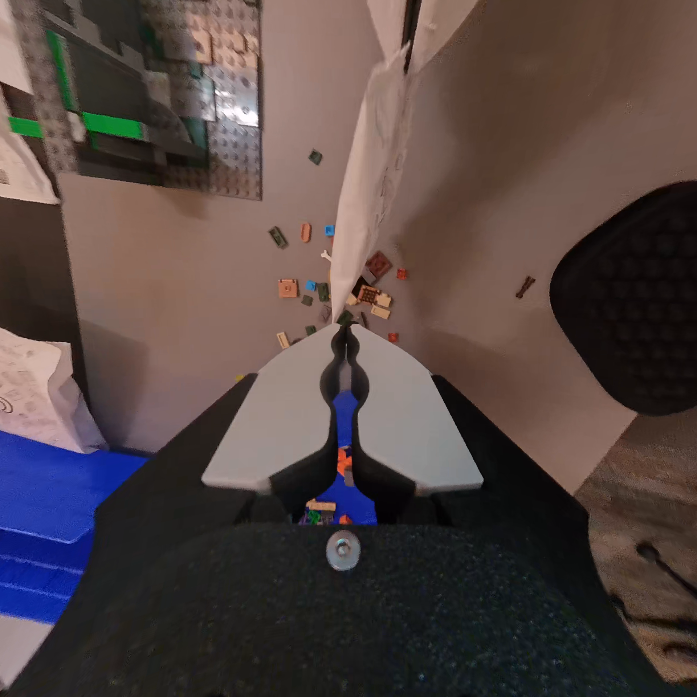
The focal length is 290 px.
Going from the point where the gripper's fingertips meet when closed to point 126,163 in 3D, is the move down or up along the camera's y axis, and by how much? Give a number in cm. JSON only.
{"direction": "up", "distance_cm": 12.1}

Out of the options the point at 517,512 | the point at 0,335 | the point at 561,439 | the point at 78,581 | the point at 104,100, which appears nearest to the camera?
the point at 517,512

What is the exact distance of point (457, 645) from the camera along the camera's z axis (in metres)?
0.04

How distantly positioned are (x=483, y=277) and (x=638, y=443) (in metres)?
1.35

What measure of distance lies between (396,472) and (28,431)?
1.448ft

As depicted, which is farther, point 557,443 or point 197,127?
point 557,443

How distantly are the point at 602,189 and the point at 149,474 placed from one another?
307mm

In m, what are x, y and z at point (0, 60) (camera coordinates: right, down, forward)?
(-0.255, -0.212, 0.214)

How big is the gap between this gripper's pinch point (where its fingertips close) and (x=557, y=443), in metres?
0.29

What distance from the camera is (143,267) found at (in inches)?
10.70

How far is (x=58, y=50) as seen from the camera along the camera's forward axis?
15.3 cm

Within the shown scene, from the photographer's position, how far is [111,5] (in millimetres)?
177

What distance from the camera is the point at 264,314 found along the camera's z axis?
0.28 meters

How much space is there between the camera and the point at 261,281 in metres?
0.27

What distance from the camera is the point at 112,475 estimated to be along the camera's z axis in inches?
12.63

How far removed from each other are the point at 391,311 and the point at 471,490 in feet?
0.70

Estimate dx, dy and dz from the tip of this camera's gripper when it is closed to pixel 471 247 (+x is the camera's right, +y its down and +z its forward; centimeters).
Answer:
(10.1, -7.3, 9.4)

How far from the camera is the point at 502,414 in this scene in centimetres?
29.4

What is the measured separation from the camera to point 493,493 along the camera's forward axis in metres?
0.06

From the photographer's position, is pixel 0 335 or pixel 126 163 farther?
pixel 0 335

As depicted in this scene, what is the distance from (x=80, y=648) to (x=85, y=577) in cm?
1.3

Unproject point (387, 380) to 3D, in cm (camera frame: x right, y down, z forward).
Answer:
(1.3, 1.0, 9.3)

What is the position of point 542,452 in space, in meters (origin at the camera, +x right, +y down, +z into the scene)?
(0.204, 0.109, 0.306)

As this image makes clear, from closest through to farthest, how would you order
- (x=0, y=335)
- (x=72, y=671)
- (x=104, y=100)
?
1. (x=72, y=671)
2. (x=104, y=100)
3. (x=0, y=335)

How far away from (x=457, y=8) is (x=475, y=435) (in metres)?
0.13

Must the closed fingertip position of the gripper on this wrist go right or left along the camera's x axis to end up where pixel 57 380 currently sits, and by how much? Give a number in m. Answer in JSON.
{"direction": "left", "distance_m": 0.253}
